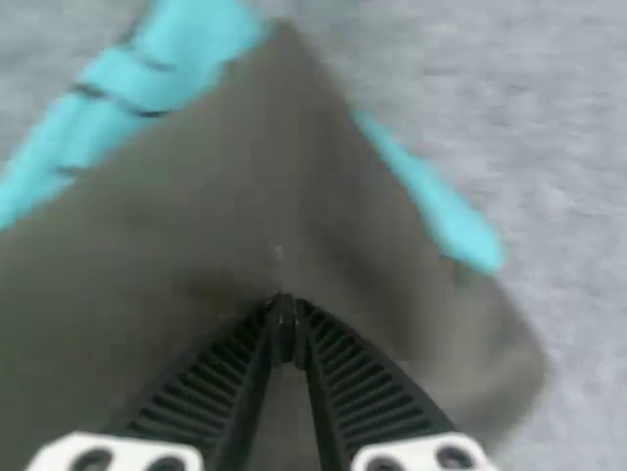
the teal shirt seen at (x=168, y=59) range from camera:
0.126 meters.
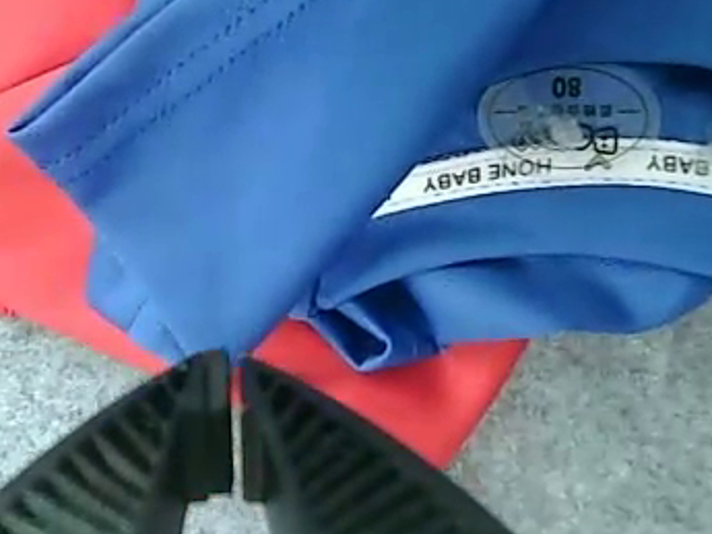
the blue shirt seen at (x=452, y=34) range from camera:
0.179 meters.
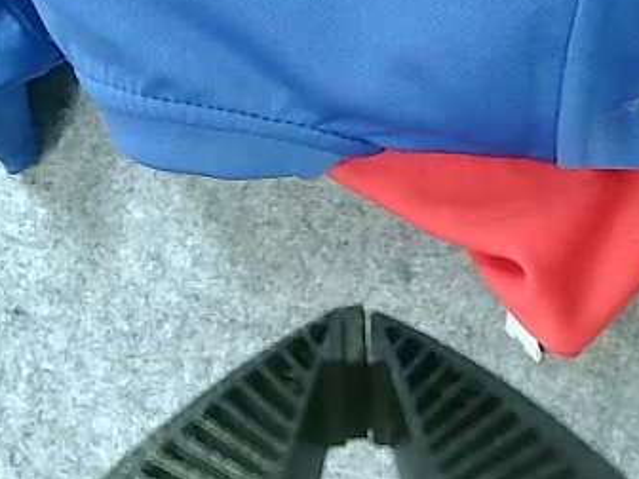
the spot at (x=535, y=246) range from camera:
0.231 meters.
